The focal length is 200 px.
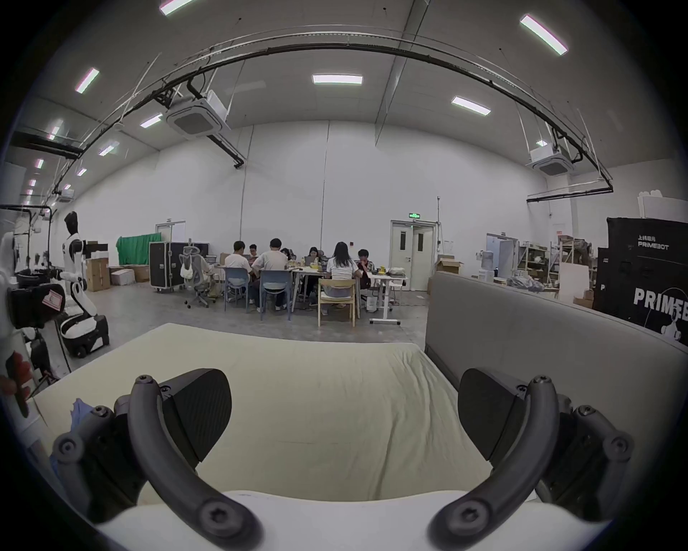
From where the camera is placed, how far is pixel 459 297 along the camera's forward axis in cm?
86.8

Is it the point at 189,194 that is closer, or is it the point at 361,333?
the point at 361,333

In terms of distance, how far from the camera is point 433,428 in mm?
553

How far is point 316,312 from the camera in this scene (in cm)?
371.1

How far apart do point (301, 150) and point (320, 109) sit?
57.99 inches

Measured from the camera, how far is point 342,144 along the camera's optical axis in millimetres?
5616

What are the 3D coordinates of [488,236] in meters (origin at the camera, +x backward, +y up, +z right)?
(-6.307, 1.471, 5.414)

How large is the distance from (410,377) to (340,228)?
540.3 cm

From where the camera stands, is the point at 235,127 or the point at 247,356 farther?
the point at 235,127

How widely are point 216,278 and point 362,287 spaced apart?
3.320 m

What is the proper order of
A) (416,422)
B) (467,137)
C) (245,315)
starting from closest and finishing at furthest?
1. (416,422)
2. (245,315)
3. (467,137)

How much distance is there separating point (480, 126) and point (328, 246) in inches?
252.78

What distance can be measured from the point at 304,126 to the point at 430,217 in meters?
5.091

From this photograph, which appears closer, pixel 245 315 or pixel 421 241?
pixel 245 315

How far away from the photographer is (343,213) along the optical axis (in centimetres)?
589.5

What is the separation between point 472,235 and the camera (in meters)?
6.123

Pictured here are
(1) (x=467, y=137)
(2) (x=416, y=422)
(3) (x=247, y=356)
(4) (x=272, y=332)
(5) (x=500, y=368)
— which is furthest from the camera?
(1) (x=467, y=137)

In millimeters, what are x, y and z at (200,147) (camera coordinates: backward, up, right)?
(-5342, 4779, -5344)

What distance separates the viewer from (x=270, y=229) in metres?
5.862

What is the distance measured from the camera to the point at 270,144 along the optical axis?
5512mm

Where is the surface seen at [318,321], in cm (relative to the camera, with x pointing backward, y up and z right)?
(-320.1, -72.3, -40.9)

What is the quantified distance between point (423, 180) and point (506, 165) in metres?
4.319

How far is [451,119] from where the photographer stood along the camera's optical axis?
177.68 inches
